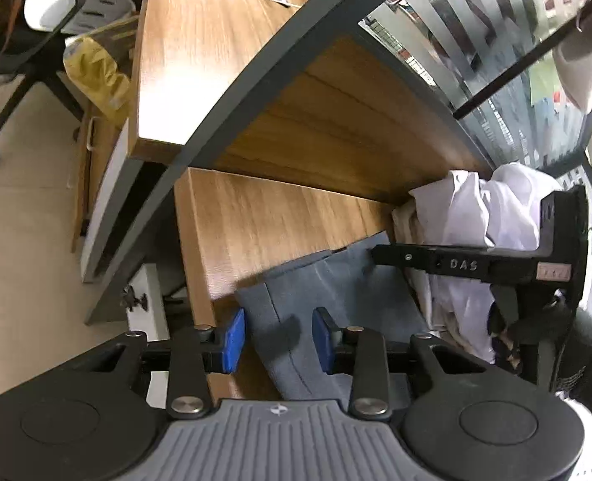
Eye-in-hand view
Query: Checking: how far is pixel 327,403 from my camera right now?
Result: 6.2cm
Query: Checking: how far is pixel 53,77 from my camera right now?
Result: 67.0cm
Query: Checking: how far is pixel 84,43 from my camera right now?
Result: 29.8cm
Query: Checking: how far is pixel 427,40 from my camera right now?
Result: 14.7cm
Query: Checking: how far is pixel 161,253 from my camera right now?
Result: 34.3cm
